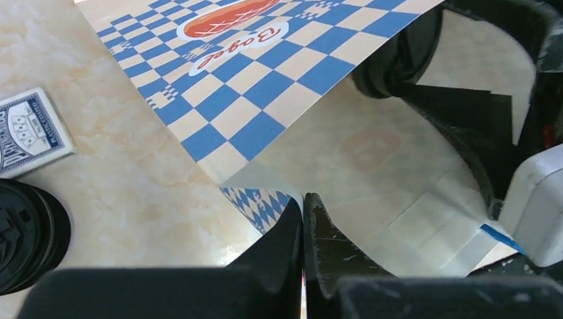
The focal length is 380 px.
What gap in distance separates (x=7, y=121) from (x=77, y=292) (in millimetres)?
389

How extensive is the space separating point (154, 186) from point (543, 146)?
12.87 inches

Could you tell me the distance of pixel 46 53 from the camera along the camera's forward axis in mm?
378

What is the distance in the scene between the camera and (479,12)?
182mm

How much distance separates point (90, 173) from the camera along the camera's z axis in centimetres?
37.5

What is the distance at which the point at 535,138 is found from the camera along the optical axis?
0.184 meters

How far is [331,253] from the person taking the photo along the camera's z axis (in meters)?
0.088

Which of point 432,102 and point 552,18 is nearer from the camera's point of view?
point 552,18

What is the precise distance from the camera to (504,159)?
0.729 feet

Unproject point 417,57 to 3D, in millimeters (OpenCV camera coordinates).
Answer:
(96, -72, 263)

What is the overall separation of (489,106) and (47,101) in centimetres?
37.0

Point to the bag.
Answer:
[277,73]

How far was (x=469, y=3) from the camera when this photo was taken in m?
0.185

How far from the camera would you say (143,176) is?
1.258ft

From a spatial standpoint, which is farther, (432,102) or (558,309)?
(432,102)

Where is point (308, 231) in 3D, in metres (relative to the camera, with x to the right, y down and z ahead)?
(0.007, 0.020, 0.105)

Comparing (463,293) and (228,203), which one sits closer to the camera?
(463,293)

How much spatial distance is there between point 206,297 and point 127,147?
1.245ft
